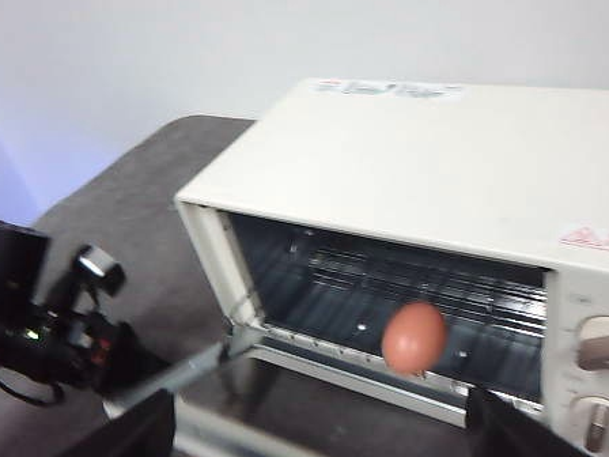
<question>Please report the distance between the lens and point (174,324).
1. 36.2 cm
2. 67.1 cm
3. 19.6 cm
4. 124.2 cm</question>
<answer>2.</answer>
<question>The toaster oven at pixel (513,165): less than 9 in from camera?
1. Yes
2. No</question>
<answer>2.</answer>
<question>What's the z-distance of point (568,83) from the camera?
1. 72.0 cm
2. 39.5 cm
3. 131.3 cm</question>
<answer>1.</answer>
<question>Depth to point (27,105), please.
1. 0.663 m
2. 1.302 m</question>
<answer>2.</answer>
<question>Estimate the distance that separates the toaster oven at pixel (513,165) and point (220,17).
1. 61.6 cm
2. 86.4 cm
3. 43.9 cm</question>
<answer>1.</answer>
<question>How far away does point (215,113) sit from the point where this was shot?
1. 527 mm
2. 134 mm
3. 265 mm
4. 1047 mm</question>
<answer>4.</answer>
